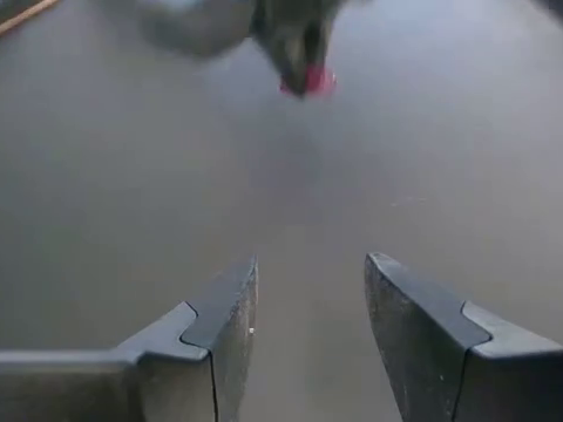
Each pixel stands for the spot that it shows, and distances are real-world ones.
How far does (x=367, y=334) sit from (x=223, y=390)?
0.232m

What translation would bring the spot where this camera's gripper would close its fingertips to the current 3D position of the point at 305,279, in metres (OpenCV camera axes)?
(0.008, 0.036, 0.192)

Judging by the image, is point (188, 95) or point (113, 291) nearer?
point (113, 291)

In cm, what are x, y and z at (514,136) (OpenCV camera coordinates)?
(18.6, -6.0, 30.1)

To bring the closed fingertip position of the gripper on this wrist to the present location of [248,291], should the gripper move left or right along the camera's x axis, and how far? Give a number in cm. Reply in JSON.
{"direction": "left", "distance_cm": 1.9}

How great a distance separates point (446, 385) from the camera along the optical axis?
6.5 centimetres

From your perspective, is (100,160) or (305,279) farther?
(100,160)

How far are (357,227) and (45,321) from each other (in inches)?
11.25

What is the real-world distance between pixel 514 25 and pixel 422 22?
7.7 centimetres

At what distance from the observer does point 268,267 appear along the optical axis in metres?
0.310

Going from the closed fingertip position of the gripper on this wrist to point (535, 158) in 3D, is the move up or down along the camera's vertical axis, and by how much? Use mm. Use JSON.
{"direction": "up", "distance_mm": 59}

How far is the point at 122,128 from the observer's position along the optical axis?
1.268 feet

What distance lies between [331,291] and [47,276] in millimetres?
261

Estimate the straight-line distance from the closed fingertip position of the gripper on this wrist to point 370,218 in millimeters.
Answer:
205

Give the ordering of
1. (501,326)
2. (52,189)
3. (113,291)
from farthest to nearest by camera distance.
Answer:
(52,189) > (113,291) > (501,326)

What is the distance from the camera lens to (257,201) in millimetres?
330

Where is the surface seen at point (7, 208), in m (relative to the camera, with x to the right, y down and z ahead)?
(-0.278, -0.003, 0.386)

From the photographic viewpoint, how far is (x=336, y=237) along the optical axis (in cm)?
30.6

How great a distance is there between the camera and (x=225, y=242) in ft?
1.064

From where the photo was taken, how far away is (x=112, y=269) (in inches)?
13.36

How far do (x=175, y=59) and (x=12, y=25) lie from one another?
248 millimetres

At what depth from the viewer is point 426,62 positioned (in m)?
0.336

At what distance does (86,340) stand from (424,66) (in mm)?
379

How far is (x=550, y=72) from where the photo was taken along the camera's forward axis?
12.22 inches

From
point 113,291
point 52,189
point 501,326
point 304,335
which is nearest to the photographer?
point 501,326

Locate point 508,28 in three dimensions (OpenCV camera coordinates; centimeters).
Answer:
(20.0, -16.1, 33.0)

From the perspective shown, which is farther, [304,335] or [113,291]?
[113,291]
